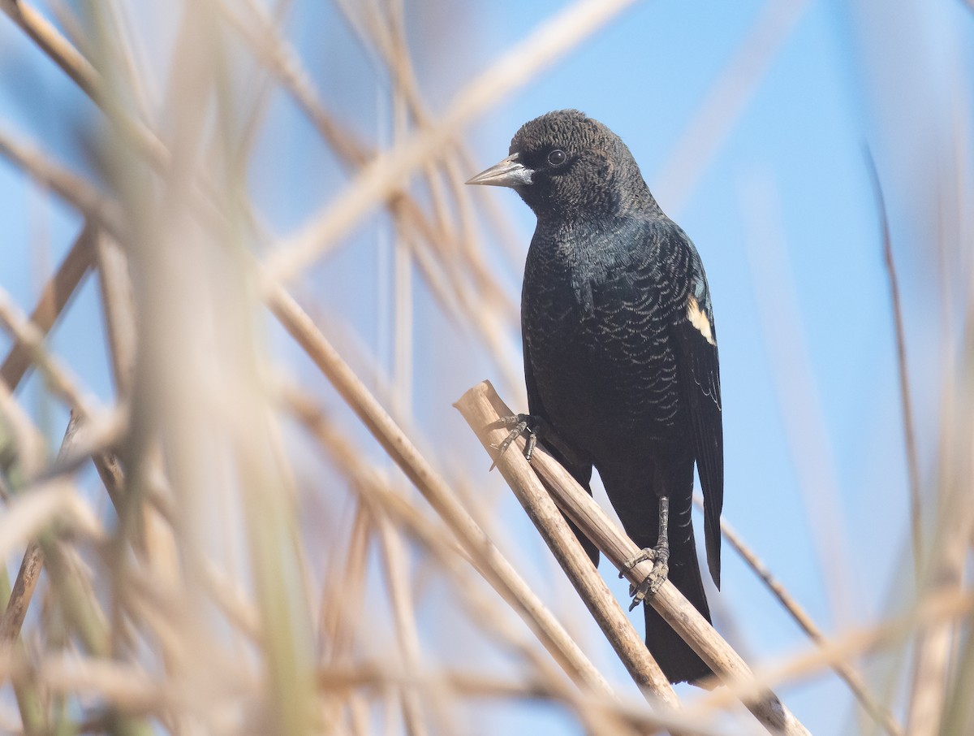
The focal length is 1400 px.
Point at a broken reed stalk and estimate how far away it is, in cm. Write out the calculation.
Pixel: (571, 556)
Edges: (466, 393), (670, 706)
Span in pixels = √((670 - 466)² + (706 - 393)²) = 374 px
Real span ≈ 11.2 cm
Distance = focal length · real span / span in pixels = 1400 · 11.2 / 374 = 41.9 cm
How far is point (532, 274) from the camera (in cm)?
54.4
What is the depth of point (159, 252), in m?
0.278
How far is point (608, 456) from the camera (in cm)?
55.9
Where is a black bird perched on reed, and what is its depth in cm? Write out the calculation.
Pixel: (619, 352)
Edges: (561, 110), (697, 679)
Span in pixels = √((697 - 561)² + (679 - 110)²) = 585 px
Real span ≈ 23.1 cm
Distance = focal length · real span / span in pixels = 1400 · 23.1 / 585 = 55.3 cm
